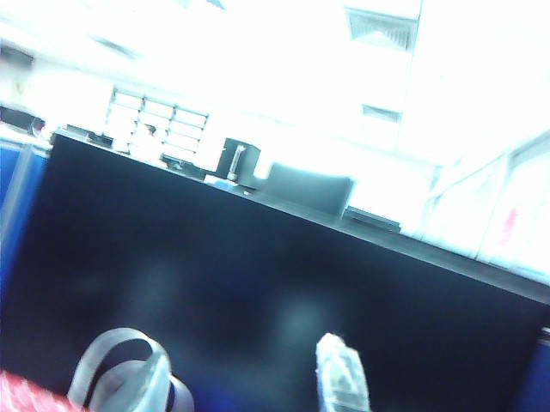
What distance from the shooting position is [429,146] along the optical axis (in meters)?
6.116

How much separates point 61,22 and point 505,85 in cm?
563.0

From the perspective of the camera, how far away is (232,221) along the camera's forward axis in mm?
452

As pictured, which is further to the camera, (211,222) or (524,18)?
(524,18)

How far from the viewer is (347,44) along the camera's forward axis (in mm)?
4107

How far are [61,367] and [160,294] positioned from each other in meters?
0.154

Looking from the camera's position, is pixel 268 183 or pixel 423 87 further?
pixel 423 87

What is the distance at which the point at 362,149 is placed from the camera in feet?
20.514

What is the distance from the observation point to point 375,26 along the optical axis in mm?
3646

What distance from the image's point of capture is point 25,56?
5.851m

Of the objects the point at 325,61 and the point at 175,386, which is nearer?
the point at 175,386

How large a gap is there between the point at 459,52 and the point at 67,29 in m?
5.183

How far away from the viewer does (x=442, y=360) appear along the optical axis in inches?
16.90

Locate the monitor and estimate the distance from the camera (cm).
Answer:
[275,291], 44.7 cm

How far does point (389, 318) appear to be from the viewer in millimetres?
434

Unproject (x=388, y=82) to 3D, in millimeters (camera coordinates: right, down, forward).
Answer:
(1281, -1448, 4651)

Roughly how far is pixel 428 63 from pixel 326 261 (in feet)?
13.335

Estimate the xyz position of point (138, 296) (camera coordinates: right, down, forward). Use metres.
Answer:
(-0.167, 0.109, 0.463)
